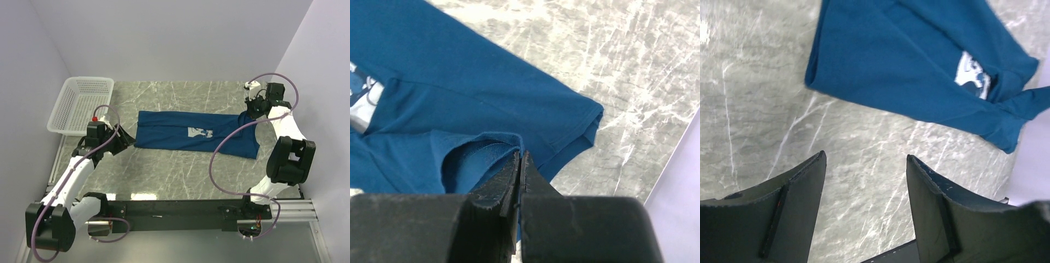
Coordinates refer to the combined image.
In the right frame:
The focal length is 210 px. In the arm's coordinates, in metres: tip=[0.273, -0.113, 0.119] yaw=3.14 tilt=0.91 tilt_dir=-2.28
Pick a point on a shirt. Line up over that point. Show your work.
Shirt: at (907, 60)
Where the gripper would land: (805, 130)
Gap right in the image: about 0.145 m
Gap up in the image: about 0.080 m
Image right, in the arm's axes = (cos(yaw), sin(yaw)) = (cos(3.14), sin(3.14)) = (-1.000, 0.002)
Image up, in the arm's axes = (-sin(yaw), cos(yaw)) = (-0.002, -1.000)
Move = gap right * image right + gap up * image up = 0.145 * (-1.000, 0.002) + 0.080 * (-0.002, -1.000) = (-0.145, -0.080) m
Goal = tip + move = (0.273, -0.113) + (-0.145, -0.080) = (0.128, -0.193) m
Length of the move = sqrt((-0.145)^2 + (-0.080)^2) = 0.166 m
Already lined up (within 0.02 m)? 0.166 >= 0.02, so no
